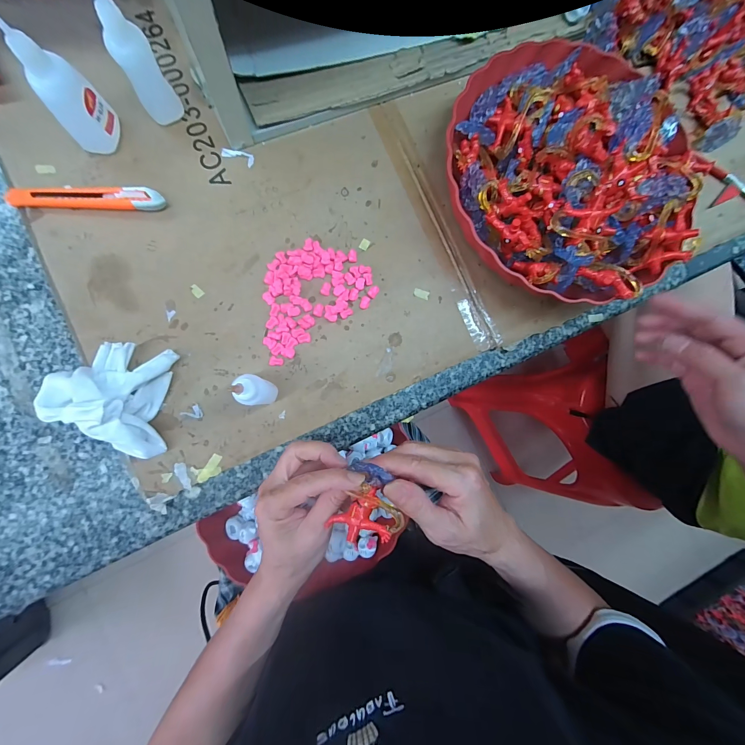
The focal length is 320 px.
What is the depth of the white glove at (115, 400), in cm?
25.8
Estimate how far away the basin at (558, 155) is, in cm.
30.1
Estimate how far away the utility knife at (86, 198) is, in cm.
28.3
